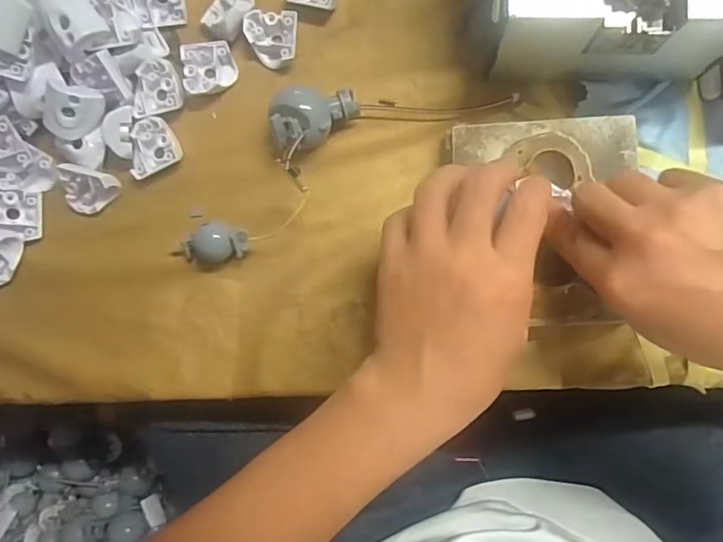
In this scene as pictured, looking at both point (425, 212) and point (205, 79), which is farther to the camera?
point (205, 79)

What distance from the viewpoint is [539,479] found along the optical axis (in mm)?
400

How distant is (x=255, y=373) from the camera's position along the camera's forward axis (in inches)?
13.03

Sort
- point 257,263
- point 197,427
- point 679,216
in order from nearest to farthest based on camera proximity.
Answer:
1. point 679,216
2. point 257,263
3. point 197,427

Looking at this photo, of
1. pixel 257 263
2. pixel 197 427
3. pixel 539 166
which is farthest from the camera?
pixel 197 427

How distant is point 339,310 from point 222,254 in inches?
3.02

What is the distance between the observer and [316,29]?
13.37 inches

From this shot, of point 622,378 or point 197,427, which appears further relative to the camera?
point 197,427

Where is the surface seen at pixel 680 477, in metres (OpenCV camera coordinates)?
(0.236, 0.153, 0.392)

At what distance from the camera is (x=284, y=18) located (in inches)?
13.01

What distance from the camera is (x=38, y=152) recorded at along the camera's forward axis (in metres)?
0.34

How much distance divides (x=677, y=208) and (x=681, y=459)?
0.26 m

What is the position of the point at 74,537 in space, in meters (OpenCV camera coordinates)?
(-0.280, 0.260, 0.543)

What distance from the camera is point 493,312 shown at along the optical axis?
227 mm

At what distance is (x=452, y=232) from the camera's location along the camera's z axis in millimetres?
236

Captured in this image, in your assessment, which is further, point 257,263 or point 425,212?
point 257,263

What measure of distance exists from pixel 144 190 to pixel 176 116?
0.05 metres

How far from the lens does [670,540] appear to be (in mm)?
381

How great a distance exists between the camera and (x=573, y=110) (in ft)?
1.05

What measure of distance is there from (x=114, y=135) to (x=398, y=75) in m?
0.17

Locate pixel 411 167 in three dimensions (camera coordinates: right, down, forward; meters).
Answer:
(0.031, -0.064, 0.326)

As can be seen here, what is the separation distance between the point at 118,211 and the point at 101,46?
0.10 m

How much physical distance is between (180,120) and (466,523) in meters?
0.32
